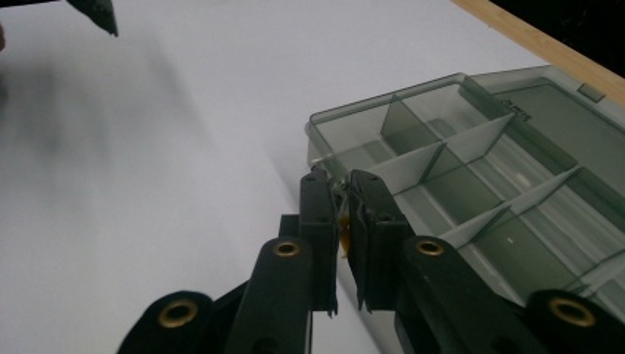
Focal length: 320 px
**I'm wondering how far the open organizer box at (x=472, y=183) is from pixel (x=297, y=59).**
The direct distance between pixel (x=297, y=59) and the open organizer box at (x=472, y=183) works out to 19.8 cm.

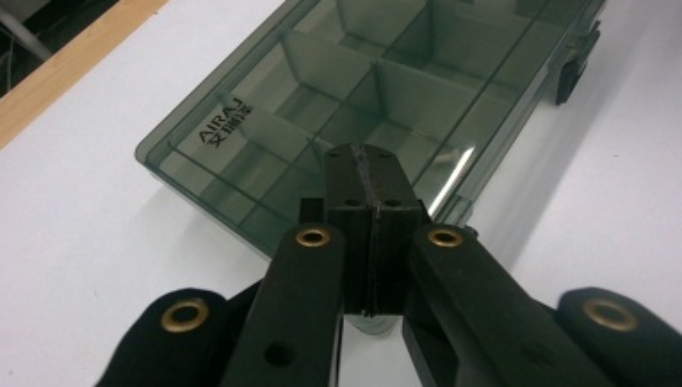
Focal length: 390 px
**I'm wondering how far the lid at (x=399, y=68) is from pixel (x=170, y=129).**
The direct distance between pixel (x=170, y=129) and the lid at (x=399, y=68) works out to 10.9 cm.

